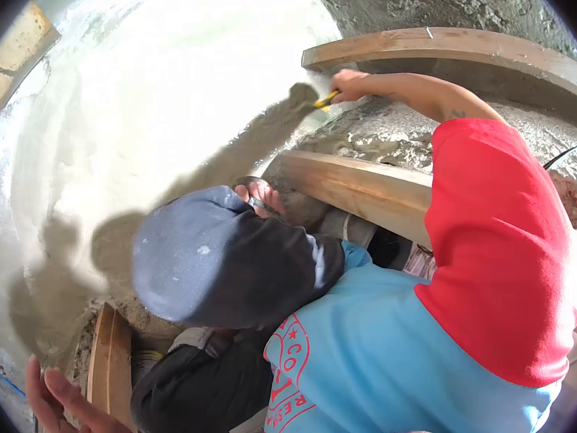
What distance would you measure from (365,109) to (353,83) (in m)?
0.222

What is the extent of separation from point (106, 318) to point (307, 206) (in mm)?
666

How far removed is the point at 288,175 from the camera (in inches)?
24.26

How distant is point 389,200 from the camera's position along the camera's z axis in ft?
1.084

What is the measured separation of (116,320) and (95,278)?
134mm

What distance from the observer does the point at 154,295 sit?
147mm

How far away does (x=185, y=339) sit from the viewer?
0.957ft

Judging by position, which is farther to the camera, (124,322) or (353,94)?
(124,322)

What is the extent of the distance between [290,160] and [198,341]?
461 mm

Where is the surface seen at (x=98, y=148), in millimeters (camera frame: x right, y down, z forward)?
(-549, -205, 443)

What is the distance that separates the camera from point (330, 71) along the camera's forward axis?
58.7 cm

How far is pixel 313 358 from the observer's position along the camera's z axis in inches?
6.98

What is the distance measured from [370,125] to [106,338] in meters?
0.842

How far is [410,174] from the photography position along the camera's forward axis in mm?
284

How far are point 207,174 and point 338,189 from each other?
1.077 feet

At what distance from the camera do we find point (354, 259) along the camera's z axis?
41.6cm

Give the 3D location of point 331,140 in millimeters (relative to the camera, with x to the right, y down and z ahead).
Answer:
(107, -188, 521)

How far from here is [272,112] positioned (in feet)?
1.853

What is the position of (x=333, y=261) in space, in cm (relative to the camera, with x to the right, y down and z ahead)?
(7.1, 7.1, 34.3)
